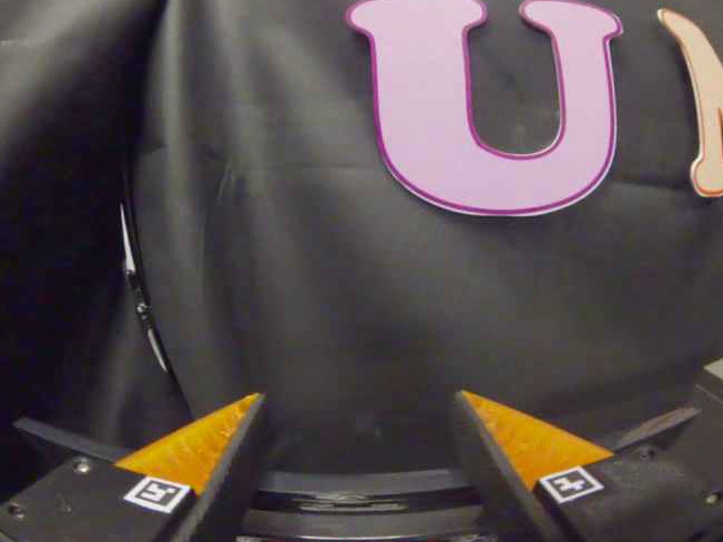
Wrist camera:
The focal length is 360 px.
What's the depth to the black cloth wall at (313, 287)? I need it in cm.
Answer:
38.9 cm.
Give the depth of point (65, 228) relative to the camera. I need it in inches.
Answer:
8.4 in.
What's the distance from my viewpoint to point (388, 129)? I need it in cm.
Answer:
34.2 cm.
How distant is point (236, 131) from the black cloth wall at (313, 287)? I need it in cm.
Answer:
21.1 cm.
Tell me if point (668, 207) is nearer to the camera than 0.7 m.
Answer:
Yes.
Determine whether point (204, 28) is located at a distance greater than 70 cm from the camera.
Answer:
No.
